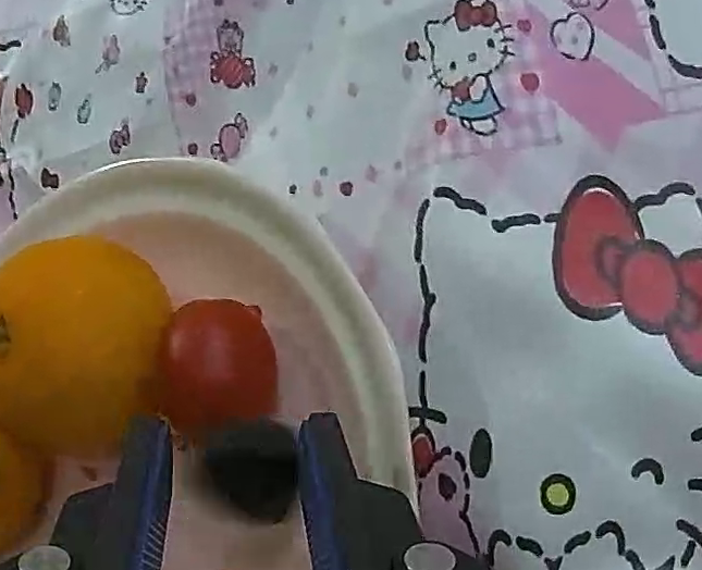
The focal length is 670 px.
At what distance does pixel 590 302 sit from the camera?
13.3cm

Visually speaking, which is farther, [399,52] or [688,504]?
[399,52]

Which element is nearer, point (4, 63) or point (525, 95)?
point (525, 95)

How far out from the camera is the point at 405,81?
167 millimetres

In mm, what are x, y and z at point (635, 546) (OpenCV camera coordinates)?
(58, 51, 118)

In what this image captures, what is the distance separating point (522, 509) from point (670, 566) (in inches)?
1.35

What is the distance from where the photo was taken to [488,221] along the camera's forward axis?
0.15 metres

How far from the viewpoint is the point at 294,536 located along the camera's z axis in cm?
16.2

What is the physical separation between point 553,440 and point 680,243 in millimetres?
48

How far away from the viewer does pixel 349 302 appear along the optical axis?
0.15m

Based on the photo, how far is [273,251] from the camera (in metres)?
0.17

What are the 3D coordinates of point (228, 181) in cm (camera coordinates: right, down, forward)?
(-3.2, -2.7, 17.2)

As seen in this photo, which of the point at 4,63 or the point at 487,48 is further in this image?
the point at 4,63

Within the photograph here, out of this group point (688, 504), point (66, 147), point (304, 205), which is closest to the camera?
point (688, 504)

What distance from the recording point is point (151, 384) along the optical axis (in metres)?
0.17

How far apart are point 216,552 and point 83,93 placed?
157mm

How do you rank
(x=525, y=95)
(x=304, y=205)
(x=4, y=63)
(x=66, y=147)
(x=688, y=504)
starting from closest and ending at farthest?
(x=688, y=504), (x=525, y=95), (x=304, y=205), (x=66, y=147), (x=4, y=63)

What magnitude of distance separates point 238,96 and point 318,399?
9.6 centimetres

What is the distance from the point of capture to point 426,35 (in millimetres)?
167

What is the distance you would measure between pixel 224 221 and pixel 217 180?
11 millimetres

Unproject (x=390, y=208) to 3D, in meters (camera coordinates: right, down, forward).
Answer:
(0.010, -0.018, 0.162)

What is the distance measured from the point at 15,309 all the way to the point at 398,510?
11.8 centimetres

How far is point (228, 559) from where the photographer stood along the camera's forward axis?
6.67 inches
